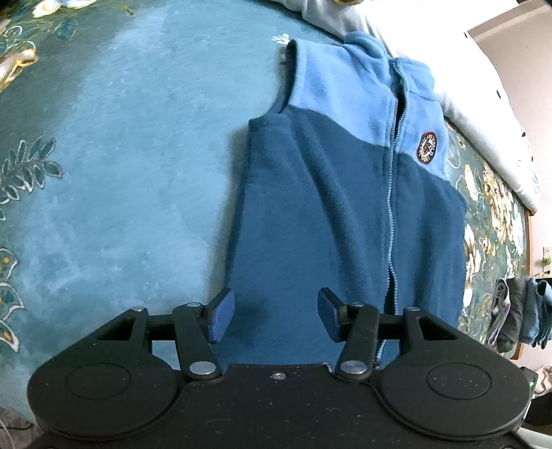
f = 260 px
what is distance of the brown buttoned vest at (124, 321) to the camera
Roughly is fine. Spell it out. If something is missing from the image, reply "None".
None
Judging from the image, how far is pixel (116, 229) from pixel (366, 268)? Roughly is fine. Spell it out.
twenty-four centimetres
